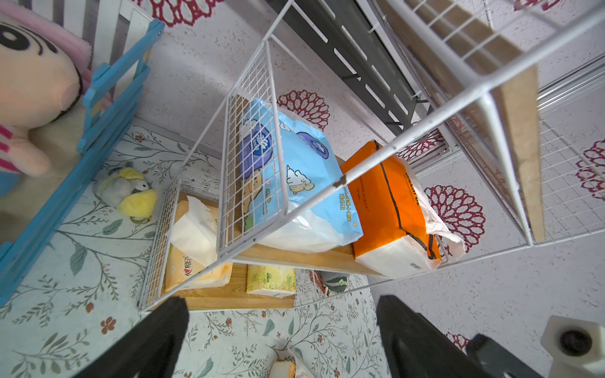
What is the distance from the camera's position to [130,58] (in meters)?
0.23

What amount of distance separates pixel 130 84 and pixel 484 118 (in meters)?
0.38

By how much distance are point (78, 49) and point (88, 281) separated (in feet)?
0.94

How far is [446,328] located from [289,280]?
20.44 inches

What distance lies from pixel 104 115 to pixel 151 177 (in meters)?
0.16

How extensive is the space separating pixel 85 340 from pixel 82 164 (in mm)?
198

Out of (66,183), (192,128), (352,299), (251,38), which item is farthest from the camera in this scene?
(352,299)

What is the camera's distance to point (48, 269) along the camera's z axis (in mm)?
259

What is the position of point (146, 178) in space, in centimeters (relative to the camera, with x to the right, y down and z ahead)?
(-26.0, -1.5, 39.1)

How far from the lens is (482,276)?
1.878ft

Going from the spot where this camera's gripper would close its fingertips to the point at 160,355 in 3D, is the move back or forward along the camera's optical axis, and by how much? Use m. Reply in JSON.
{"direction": "back", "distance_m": 0.021}

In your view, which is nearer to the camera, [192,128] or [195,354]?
[195,354]

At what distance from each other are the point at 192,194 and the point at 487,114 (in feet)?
1.47

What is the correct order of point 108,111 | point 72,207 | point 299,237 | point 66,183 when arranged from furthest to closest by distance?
point 72,207
point 108,111
point 66,183
point 299,237

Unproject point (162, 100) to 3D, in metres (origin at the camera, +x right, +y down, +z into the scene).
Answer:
(-0.259, -0.170, 0.441)

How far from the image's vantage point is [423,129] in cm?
7.2

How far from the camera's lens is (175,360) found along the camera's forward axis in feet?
0.26

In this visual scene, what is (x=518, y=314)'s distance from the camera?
50.9cm

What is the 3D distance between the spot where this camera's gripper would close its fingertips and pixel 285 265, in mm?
104

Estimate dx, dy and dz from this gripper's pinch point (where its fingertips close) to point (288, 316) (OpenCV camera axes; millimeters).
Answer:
(2, 215, 370)

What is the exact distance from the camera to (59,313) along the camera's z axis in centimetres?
24.9

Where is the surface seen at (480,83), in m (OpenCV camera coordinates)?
(0.057, -0.029, 0.063)

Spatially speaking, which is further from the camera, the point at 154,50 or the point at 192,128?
the point at 192,128

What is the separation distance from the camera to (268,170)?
16.6cm

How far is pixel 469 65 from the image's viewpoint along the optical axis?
69 millimetres

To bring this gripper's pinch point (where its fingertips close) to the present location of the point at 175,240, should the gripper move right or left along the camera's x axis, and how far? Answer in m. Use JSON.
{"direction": "left", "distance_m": 0.166}

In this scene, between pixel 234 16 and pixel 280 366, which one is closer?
pixel 234 16
